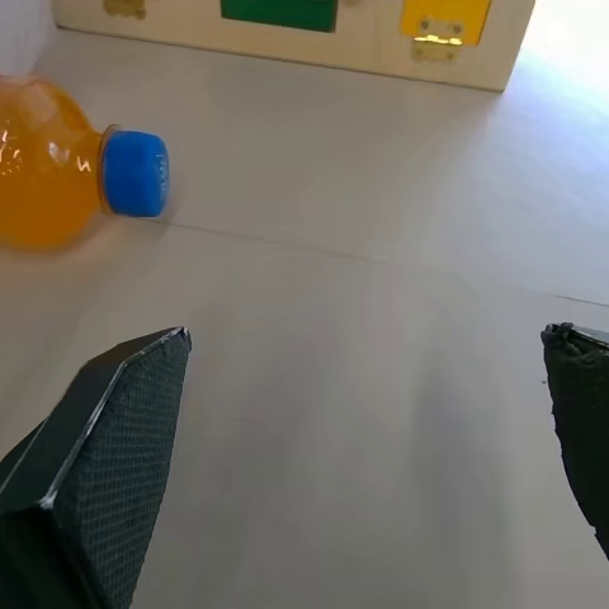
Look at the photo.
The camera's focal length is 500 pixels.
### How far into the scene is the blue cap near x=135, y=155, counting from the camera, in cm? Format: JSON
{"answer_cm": 17.8}

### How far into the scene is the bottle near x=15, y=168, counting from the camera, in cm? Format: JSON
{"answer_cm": 16.2}

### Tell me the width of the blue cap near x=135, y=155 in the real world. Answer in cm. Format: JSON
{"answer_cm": 2.3}

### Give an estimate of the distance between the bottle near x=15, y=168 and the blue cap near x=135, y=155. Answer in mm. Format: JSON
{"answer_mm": 38}

